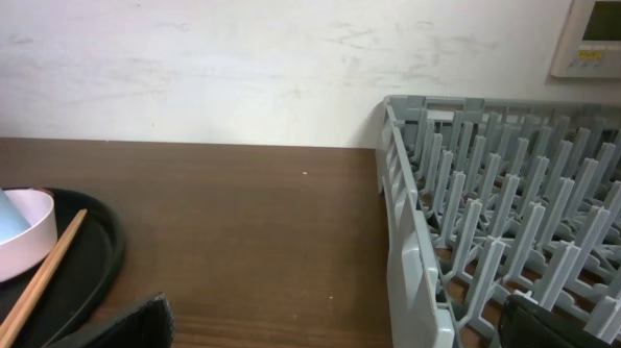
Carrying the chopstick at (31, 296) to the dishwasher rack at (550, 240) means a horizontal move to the right in the frame.
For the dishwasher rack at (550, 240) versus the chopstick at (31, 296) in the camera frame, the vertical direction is up.
